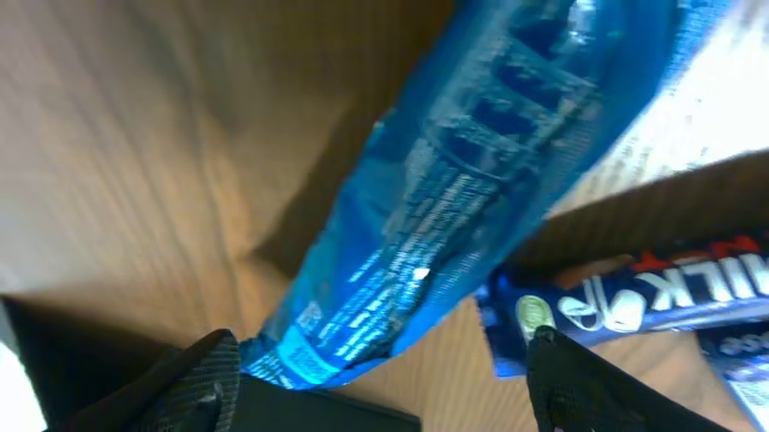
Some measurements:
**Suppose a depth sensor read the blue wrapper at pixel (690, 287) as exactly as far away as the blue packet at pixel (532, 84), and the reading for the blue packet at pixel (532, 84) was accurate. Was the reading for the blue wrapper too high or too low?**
too low

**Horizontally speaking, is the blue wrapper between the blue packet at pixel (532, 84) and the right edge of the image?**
yes

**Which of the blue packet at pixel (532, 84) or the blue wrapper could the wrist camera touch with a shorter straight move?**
the blue packet

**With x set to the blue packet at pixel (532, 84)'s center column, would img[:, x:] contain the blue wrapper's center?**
yes

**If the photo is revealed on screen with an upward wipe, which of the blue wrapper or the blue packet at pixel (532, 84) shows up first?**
the blue wrapper

